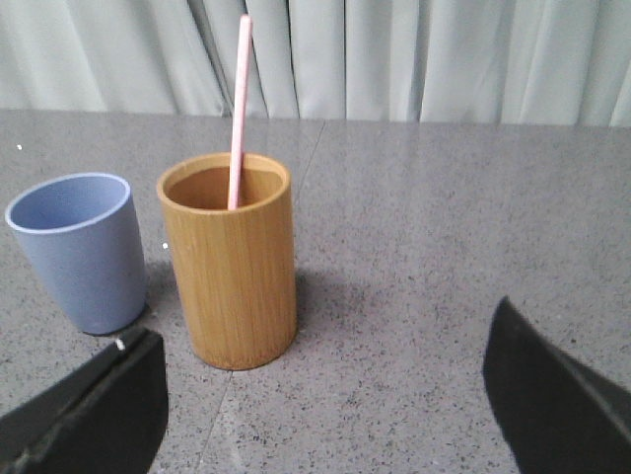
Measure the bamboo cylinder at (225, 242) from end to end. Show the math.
Actual span: about 14.7 cm
Edge pixels: (222, 153), (231, 368)
Span in the image = sqrt((231 - 222)^2 + (368 - 153)^2) = 215 px
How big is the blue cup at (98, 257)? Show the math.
Actual span: about 11.7 cm
Edge pixels: (55, 180), (133, 319)
Span in the image = sqrt((133 - 55)^2 + (319 - 180)^2) = 159 px
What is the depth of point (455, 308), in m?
0.383
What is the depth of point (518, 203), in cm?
51.1
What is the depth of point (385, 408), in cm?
31.0
